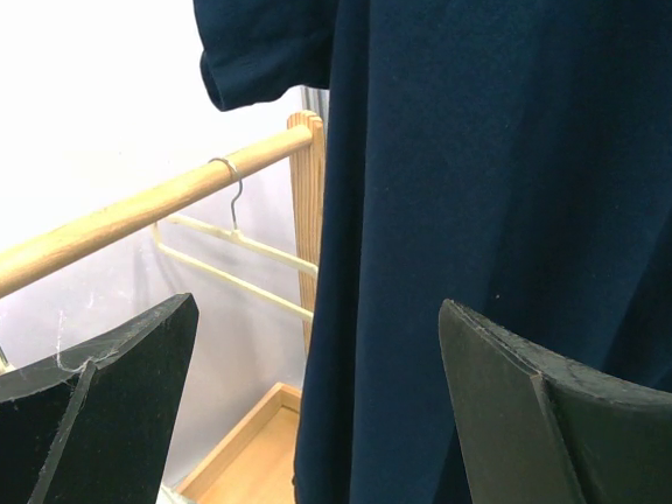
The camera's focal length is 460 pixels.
<question>How far off is the surface at <103, 67> from the surface at <71, 85> in centimeters? A rough figure will do. Just the number.</question>
<answer>4</answer>
<question>Say the depth of the surface at <518, 41>. I need it in centimeters. A rough figure will do. Just the number.</question>
<answer>17</answer>
<question>What's the distance to the surface at <63, 137> from the camera position in centimeters? A rough figure will do. Just the number.</question>
<answer>52</answer>
<question>Of the surface at <68, 60> and the surface at <496, 197>, which one is farther from the camera?</question>
<answer>surface at <68, 60></answer>
